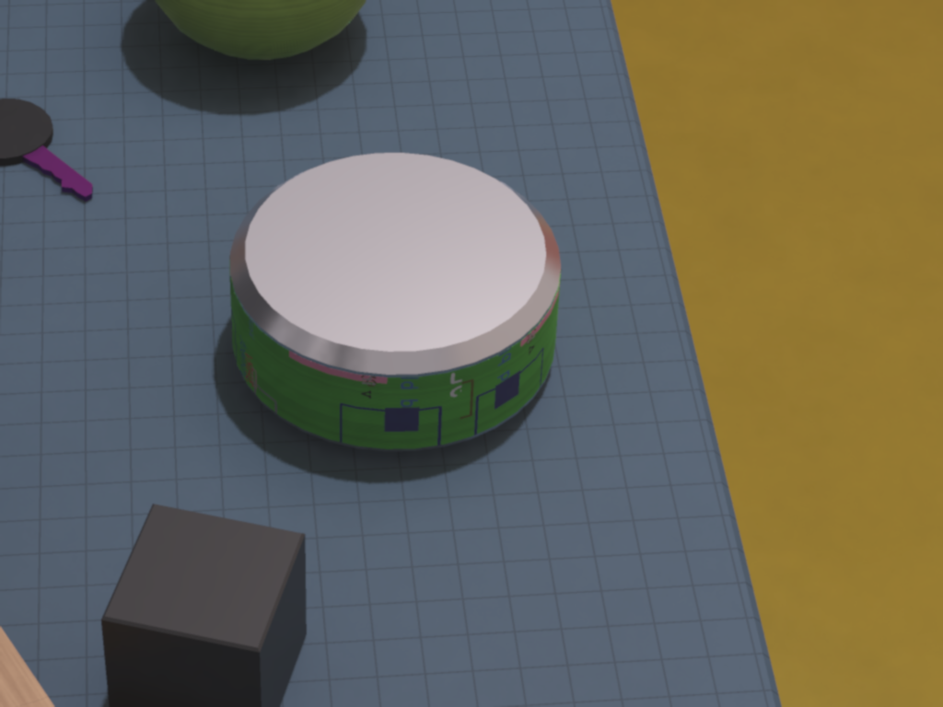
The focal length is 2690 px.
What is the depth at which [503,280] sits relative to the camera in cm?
67.9

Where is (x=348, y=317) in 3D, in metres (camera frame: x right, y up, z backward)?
(-0.031, 0.009, -0.667)

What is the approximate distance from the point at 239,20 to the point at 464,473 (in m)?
0.164

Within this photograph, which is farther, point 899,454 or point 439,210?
point 899,454

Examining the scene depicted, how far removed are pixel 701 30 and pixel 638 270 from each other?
1.425 metres

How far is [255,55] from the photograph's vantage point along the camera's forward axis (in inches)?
30.72

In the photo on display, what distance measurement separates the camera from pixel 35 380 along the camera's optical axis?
2.287 feet

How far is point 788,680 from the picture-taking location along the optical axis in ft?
5.423

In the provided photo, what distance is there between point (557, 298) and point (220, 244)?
0.106 metres

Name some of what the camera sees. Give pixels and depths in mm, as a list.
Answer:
- can (394, 301): 672 mm

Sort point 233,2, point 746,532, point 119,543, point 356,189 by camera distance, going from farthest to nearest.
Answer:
point 746,532
point 233,2
point 356,189
point 119,543

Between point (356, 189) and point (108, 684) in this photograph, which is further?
point (356, 189)

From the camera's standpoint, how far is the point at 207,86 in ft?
2.587

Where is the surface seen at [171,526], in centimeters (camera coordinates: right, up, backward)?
(-6.8, -3.9, -61.2)

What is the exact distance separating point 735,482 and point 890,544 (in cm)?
11.0

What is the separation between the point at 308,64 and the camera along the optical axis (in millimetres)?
798

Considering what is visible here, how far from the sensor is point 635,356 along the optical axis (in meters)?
0.711

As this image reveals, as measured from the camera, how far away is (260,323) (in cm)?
66.9
